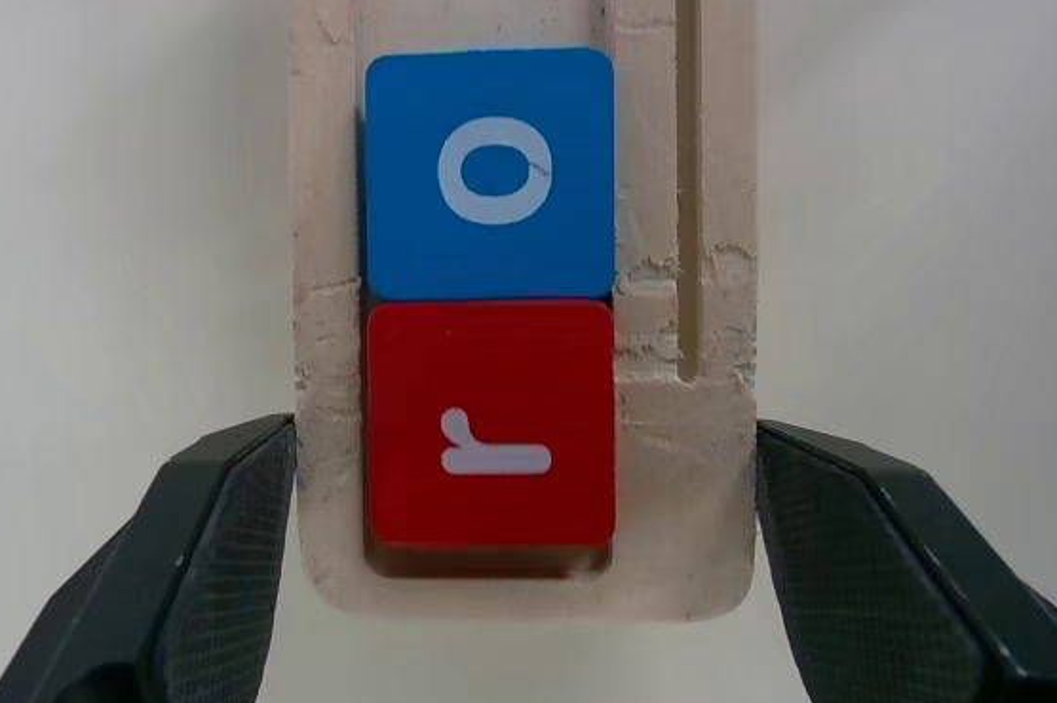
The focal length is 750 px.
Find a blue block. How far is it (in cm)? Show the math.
Pixel: (491, 145)
Edges: (365, 173), (613, 173)
Apparent size = 613 - 365 = 248 px
True size ≈ 3.1 cm
Distance from the camera = focal length * true size / apparent size = 750 * 3.1 / 248 = 9.4 cm
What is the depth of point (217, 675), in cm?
7.0
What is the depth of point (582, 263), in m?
0.093
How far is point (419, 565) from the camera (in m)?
0.100
